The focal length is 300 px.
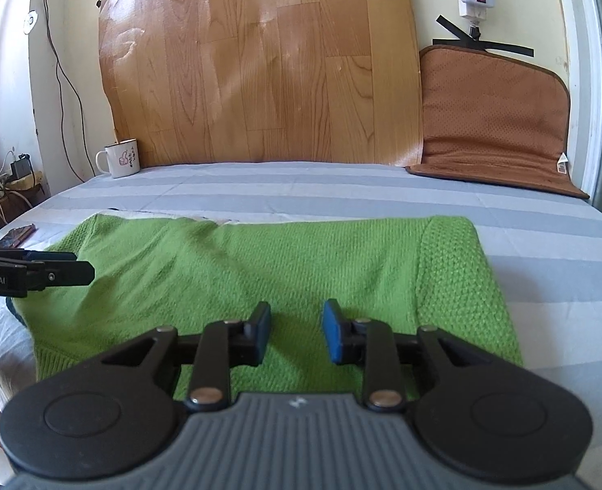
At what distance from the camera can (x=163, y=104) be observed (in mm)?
589

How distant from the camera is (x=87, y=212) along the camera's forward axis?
1.346 feet

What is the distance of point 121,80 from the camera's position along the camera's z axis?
571 mm

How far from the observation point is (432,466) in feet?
0.119

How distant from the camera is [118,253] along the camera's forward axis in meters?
0.224

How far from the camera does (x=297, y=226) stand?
0.212m

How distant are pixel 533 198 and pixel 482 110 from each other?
0.217m

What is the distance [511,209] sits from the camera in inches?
12.16

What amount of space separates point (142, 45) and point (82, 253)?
57.8 centimetres

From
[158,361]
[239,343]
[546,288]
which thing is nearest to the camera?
[158,361]

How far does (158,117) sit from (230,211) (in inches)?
17.32

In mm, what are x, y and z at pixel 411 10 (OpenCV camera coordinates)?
(204, -422, 400)

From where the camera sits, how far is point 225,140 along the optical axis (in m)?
0.611

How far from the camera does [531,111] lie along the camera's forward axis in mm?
427

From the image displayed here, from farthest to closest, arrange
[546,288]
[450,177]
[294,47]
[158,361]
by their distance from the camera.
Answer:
[294,47], [450,177], [546,288], [158,361]

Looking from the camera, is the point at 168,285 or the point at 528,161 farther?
the point at 528,161

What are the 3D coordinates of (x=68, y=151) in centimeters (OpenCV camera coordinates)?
(-68.8, -27.3, 66.9)

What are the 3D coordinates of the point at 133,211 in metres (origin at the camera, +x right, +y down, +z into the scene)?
(-0.244, -0.048, 0.393)

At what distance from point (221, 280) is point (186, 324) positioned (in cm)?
3.7

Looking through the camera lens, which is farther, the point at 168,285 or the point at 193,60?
the point at 193,60

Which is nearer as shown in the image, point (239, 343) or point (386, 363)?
point (386, 363)

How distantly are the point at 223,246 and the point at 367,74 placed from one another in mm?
449

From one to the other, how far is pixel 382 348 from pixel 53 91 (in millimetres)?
991
